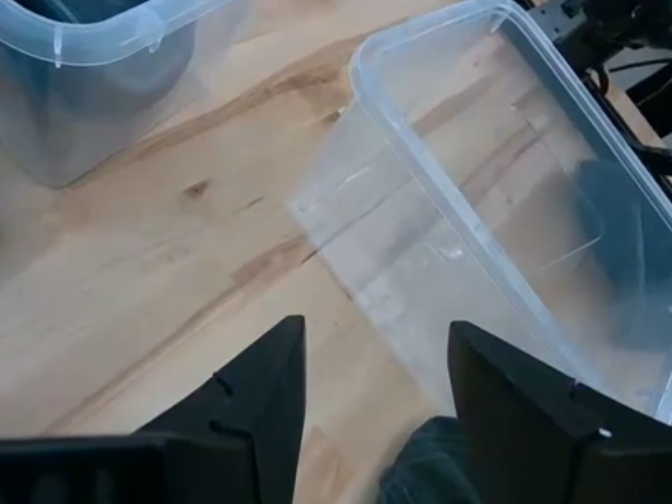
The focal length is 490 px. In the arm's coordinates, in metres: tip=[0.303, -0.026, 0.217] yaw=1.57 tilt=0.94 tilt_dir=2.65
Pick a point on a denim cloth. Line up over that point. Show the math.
Denim cloth: pixel (428, 492)
Spot straight below the gripper: (150, 429)
Gap right in the image ≈ 0.176 m
Gap up in the image ≈ -0.034 m
Image right, in the arm's axes = (cos(yaw), sin(yaw)) = (cos(1.57), sin(1.57)) = (0.001, 1.000)
Image up, in the arm's axes = (-sin(yaw), cos(yaw)) = (-1.000, 0.001)
Move = gap right × image right + gap up × image up = 0.176 × (0.001, 1.000) + (-0.034) × (-1.000, 0.001) = (0.034, 0.176) m
Target = tip + move = (0.303, -0.026) + (0.034, 0.176) = (0.337, 0.150) m
Distance to move = √(0.034² + 0.176²) = 0.179 m
Lined up to begin with (within 0.02 m)? 0.179 ≥ 0.02, so no
